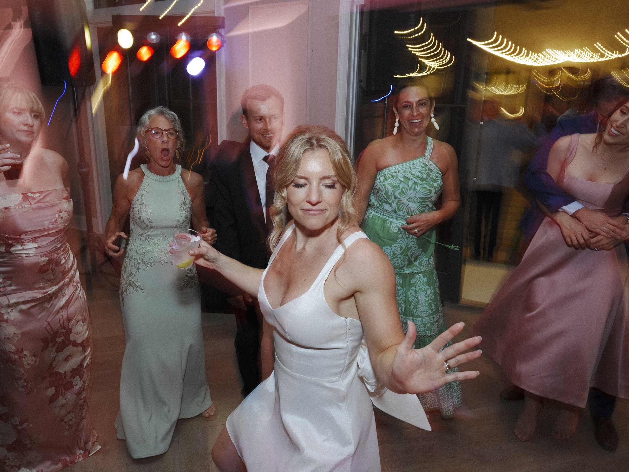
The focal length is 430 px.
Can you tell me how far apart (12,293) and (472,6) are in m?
2.31

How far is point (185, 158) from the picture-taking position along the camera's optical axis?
149 cm

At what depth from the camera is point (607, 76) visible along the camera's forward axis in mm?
1784

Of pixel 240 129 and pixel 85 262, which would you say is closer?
pixel 240 129

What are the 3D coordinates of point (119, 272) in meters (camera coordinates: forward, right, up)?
(2.25, -1.01, -0.19)

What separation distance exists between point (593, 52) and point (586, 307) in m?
1.33

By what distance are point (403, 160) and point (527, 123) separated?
3.68ft

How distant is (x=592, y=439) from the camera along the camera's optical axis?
166 centimetres

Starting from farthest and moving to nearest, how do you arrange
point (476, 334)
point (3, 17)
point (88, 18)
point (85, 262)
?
point (85, 262) → point (476, 334) → point (88, 18) → point (3, 17)

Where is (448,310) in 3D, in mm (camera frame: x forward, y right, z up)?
(2632, 816, -455)

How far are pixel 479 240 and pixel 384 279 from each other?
224 cm

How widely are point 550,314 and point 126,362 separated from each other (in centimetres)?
153

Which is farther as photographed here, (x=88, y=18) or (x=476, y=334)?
(x=476, y=334)

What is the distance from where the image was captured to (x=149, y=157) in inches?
56.6

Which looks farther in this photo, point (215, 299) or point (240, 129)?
point (215, 299)

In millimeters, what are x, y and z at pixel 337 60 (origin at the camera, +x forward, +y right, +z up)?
(1881, 99, 764)

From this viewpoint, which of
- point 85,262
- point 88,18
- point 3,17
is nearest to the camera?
point 3,17

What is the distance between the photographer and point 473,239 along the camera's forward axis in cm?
289

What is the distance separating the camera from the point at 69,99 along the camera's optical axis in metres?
1.43

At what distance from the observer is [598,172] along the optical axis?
1.50m

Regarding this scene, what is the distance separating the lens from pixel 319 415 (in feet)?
3.17

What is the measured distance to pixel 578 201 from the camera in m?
1.55

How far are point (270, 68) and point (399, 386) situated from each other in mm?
1496
